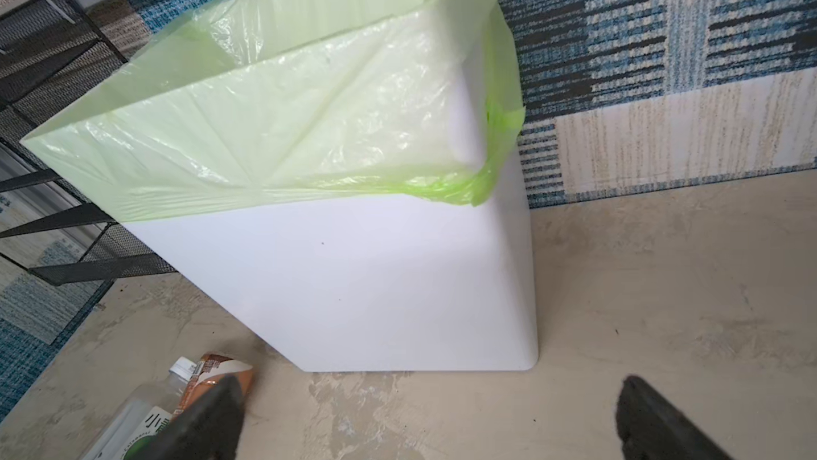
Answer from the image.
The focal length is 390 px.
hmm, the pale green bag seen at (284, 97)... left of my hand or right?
left

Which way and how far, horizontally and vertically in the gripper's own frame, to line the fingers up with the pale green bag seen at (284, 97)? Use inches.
left by 2.7 / up by 1.6

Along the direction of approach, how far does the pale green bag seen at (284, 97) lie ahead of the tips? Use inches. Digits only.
4.8

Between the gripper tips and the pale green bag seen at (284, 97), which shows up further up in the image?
the pale green bag seen at (284, 97)

